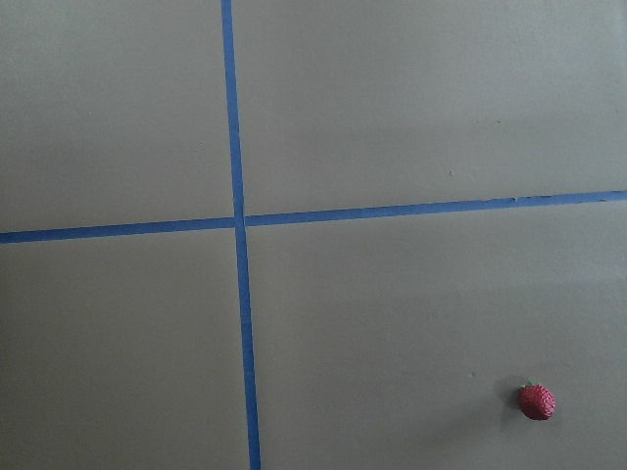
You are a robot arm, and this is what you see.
The spot at pixel x=287, y=19 sits 45.1 cm from the camera.
The spot at pixel x=27, y=234 lies at roughly 41.8 cm from the camera.
From the lens, the spot at pixel x=6, y=94 is about 43.0 cm away.
In this image, the depth of the spot at pixel x=399, y=387 is roughly 42.2 cm.
In camera coordinates, the spot at pixel x=266, y=411 has a depth of 41.5 cm.
